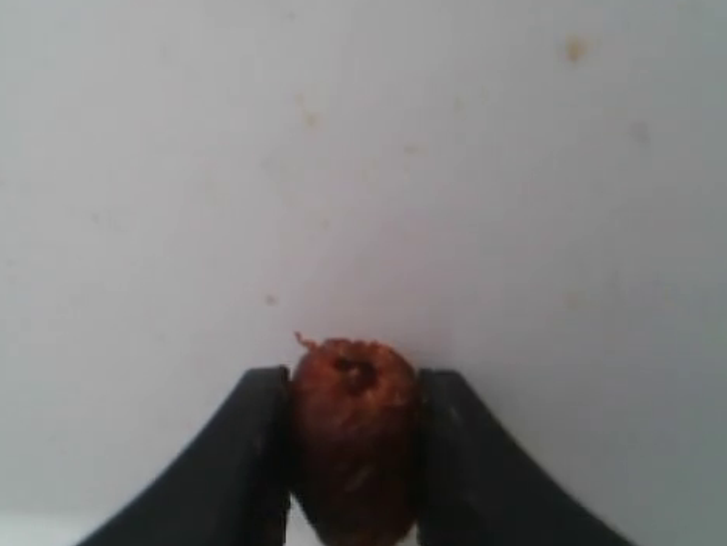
the point at <255, 195> depth estimate: 121mm
camera range to the point at <449, 459>: 94mm
camera distance difference the point at <0, 540> vs the point at <620, 86>: 80mm
the point at <325, 338> depth (from camera): 129mm
